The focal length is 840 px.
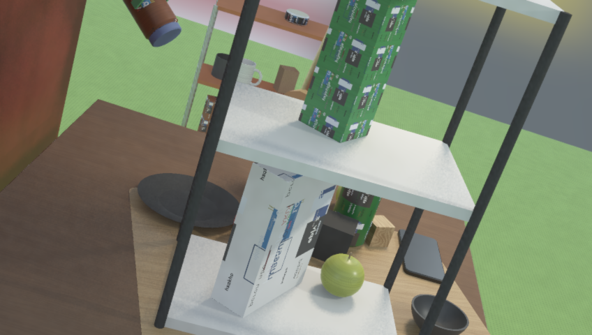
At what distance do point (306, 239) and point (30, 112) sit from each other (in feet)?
1.94

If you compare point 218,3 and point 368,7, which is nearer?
point 368,7

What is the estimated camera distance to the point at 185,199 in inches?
53.21

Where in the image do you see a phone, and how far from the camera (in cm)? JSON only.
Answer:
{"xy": [422, 258], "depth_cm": 140.9}

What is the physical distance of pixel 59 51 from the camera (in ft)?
4.93

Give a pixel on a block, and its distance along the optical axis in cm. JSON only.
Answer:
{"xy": [334, 235], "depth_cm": 129.5}

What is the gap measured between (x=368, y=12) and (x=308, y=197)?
0.25 m

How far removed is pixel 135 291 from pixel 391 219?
1.936ft

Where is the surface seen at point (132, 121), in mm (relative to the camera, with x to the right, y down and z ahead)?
(-306, -86, 1578)

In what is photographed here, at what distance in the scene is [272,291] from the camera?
3.692ft

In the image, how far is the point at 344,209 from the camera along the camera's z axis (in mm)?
1359

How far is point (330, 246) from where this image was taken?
1.30m

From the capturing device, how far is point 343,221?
1.32 metres

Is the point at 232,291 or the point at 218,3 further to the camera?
the point at 218,3

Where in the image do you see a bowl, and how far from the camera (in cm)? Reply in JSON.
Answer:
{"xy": [445, 319], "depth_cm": 124.5}

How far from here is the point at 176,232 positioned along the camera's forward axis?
1.25 m

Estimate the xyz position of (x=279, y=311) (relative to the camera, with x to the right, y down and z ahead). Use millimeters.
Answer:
(-22, 191, 1120)

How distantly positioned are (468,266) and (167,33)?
0.68 meters

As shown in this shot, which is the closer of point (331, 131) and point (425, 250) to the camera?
point (331, 131)

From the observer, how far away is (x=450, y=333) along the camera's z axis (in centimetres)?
118.1

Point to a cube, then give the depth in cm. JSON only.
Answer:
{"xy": [380, 232], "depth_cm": 140.3}
